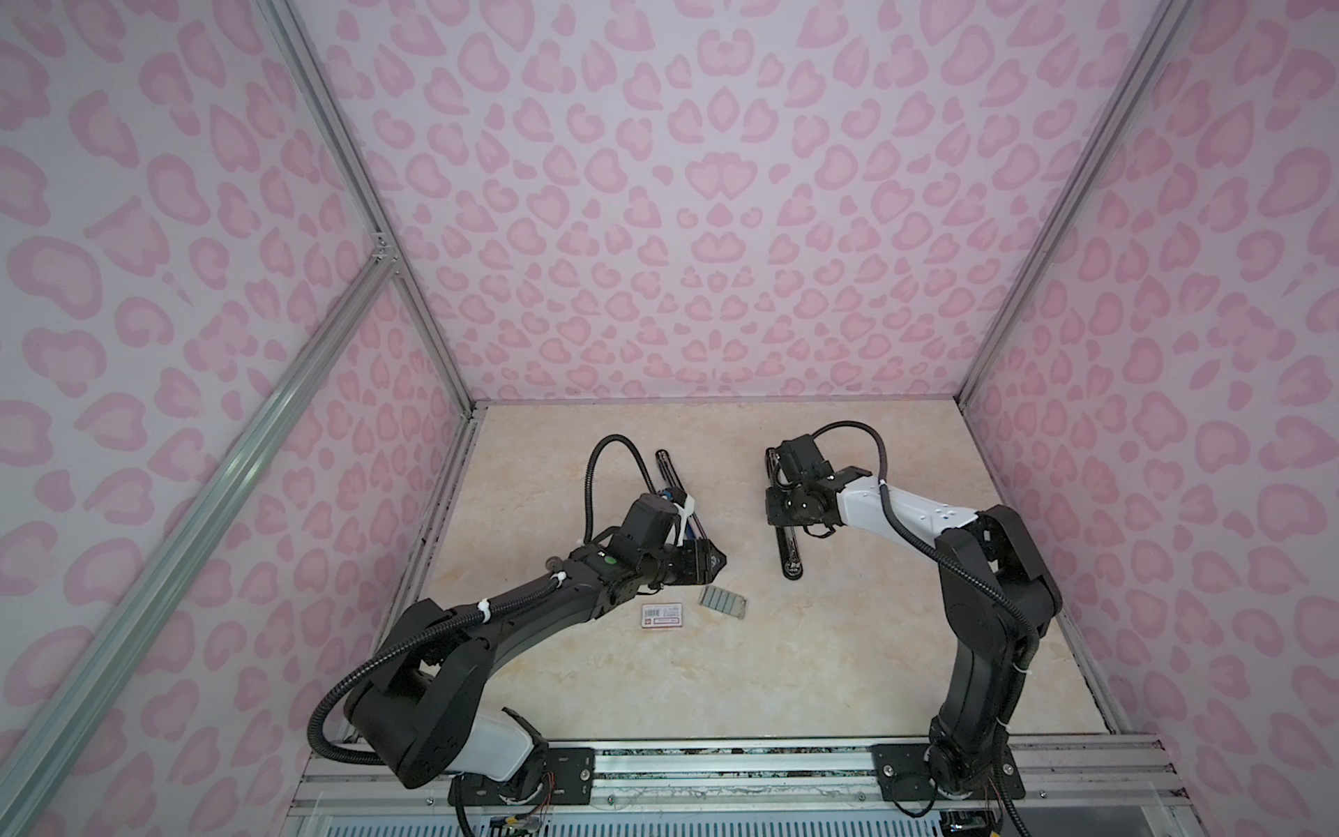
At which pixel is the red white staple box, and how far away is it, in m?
(653, 615), 0.888 m
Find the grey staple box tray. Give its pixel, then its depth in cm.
(723, 600), 91.8 cm
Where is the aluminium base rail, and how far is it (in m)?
(611, 787), 0.744 m
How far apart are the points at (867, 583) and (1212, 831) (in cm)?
52.7
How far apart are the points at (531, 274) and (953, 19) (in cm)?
78.0
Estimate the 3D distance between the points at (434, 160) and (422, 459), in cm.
56.7
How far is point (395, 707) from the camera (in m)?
0.438
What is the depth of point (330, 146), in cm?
79.8
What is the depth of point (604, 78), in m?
0.781
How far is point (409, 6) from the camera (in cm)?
70.9
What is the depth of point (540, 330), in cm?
110.6
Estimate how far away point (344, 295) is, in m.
0.837
